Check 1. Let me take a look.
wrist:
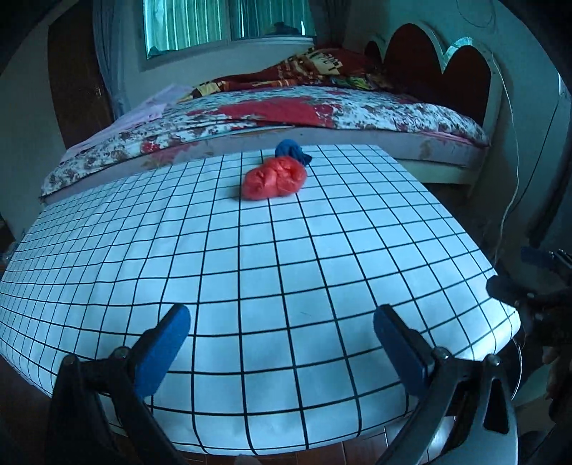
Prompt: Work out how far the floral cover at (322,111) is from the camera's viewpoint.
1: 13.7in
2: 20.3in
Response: 2

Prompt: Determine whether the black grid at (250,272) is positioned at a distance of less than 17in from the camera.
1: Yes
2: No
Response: 1

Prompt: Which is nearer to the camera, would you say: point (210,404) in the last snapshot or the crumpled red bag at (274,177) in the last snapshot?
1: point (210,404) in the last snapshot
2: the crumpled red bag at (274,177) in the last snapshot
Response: 1

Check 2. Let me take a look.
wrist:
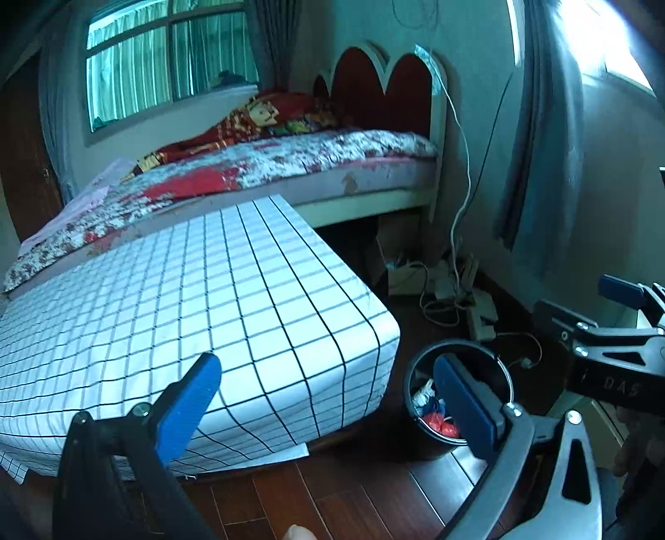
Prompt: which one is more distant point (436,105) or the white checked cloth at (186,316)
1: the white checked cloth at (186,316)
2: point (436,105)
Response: 2

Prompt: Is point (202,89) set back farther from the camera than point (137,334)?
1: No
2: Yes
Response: 2

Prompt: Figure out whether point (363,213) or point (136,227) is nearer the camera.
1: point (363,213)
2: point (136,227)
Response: 2

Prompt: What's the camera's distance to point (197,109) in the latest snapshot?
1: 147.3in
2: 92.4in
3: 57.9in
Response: 3

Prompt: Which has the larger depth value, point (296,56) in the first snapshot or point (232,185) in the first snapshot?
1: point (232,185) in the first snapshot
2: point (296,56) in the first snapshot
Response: 2

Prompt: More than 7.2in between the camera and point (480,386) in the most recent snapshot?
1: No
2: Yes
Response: 1

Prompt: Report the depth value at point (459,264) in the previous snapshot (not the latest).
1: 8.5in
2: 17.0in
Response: 1

